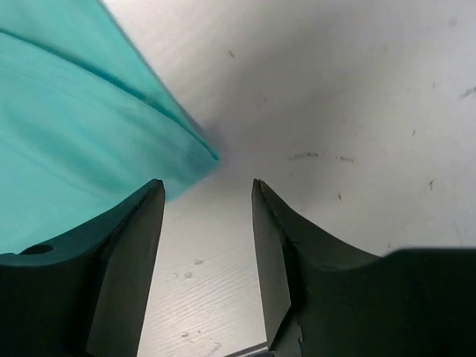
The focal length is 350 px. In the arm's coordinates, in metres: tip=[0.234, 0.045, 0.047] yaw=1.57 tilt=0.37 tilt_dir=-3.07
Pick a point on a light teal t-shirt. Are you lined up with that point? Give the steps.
Light teal t-shirt: at (60, 122)
Where the gripper would land: (213, 145)
Gap right in the picture ≈ -0.078 m
Gap up in the picture ≈ 0.013 m
Picture right, in the arm's axes = (cos(yaw), sin(yaw)) = (cos(1.57), sin(1.57)) = (0.001, 1.000)
Picture up, in the arm's axes = (-sin(yaw), cos(yaw)) = (-1.000, 0.001)
Move = gap right × picture right + gap up × picture up = -0.078 × (0.001, 1.000) + 0.013 × (-1.000, 0.001) = (-0.013, -0.078) m
New position = tip + move = (0.234, 0.045) + (-0.013, -0.078) = (0.221, -0.033) m
Distance to move = √((-0.013)² + (-0.078)²) = 0.079 m
Lined up (within 0.02 m)? 0.079 ≥ 0.02, so no
